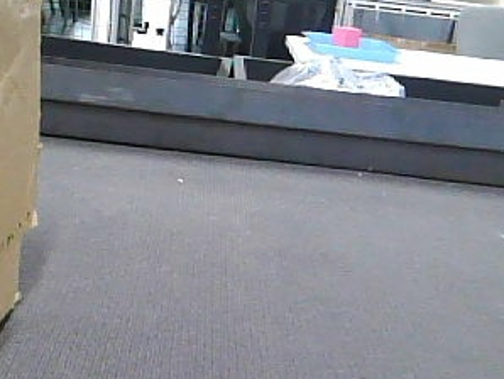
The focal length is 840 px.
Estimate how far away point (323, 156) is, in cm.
89.9
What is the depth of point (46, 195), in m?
0.72
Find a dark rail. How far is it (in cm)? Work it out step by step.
Pixel: (386, 132)
Opposite edges: (396, 172), (404, 98)
Apparent size = √((404 - 396)² + (172 - 98)²) = 74 px
Physical size ≈ 8.0 cm
Depth = focal length · physical size / apparent size = 840 · 8.0 / 74 = 90.8 cm
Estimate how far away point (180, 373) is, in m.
0.46
